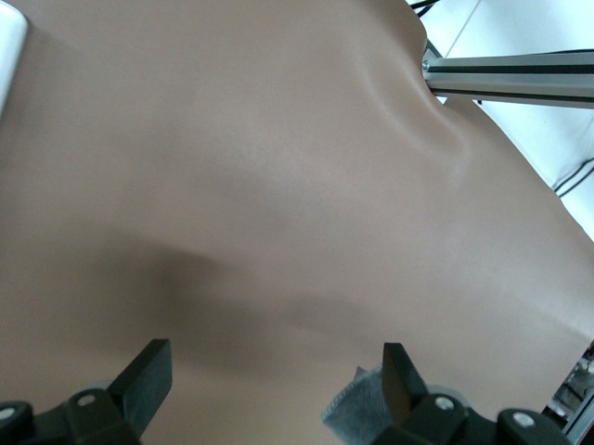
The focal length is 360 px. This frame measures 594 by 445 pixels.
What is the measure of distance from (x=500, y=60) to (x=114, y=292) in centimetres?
52.5

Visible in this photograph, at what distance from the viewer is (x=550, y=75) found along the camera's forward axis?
0.349m

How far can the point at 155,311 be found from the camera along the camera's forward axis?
45.1 centimetres

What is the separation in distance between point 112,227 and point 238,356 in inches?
10.46

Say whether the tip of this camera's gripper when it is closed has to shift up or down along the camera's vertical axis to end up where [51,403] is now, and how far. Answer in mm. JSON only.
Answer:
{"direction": "down", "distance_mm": 152}

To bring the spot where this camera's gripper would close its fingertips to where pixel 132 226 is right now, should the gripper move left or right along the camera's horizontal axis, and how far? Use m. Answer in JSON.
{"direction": "left", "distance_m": 0.179}

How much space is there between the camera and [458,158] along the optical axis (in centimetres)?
60.4

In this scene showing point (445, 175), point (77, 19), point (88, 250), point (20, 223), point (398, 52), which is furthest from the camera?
point (445, 175)

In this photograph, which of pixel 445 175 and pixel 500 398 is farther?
pixel 500 398

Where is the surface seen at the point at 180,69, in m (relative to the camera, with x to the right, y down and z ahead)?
(-0.124, -0.163, 0.371)

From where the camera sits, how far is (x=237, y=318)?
511mm

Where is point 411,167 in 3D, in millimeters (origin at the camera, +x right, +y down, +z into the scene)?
(175, -93, 562)

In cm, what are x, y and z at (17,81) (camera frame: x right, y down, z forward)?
(-25.1, -12.9, 31.7)

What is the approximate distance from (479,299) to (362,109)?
0.535 metres

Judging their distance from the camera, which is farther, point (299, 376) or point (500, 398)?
point (500, 398)

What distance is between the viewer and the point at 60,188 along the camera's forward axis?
360 millimetres

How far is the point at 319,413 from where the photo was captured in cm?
66.5

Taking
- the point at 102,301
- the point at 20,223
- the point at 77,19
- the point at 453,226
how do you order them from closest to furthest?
1. the point at 77,19
2. the point at 20,223
3. the point at 102,301
4. the point at 453,226

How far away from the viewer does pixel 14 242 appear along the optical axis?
35.7 cm

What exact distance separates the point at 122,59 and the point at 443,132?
1.489ft

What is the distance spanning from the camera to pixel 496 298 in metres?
0.815

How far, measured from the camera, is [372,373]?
25.0 cm

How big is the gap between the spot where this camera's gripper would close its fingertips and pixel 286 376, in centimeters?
46.9

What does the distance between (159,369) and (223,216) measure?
31.9 centimetres

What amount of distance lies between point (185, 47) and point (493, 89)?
1.145 ft

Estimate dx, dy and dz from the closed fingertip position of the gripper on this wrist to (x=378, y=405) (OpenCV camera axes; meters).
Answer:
(0.061, 0.054, 0.067)

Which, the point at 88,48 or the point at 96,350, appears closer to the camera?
the point at 88,48
